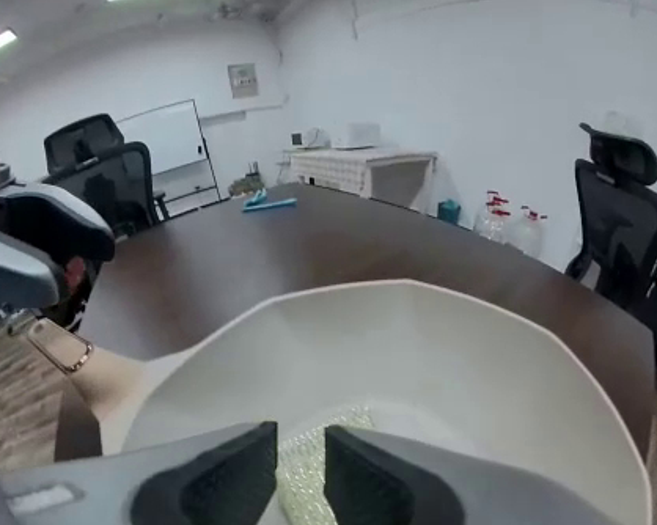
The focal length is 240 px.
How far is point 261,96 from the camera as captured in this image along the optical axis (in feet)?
12.535

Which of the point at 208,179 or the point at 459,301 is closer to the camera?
the point at 459,301

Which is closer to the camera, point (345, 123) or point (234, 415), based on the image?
point (234, 415)

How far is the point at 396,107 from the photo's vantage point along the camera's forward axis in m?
2.553

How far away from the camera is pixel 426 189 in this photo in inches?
100.60

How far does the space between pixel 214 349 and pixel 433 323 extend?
17.6cm

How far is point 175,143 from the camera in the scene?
2985mm

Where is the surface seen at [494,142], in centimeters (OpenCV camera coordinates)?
(146.6, -110.0, 190.6)

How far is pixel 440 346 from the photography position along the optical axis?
18.7 cm

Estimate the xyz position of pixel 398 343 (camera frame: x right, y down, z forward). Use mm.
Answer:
(63, 69, 201)

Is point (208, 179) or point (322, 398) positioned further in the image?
point (208, 179)

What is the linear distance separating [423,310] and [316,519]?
184 mm

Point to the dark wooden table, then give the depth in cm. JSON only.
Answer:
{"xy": [260, 250], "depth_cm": 49.6}

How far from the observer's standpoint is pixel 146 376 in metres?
0.124

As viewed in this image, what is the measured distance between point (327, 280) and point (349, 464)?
12.30 inches

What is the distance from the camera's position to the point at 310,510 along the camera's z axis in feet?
0.382

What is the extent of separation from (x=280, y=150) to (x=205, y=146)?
1466mm

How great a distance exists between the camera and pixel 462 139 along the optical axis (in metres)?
2.123
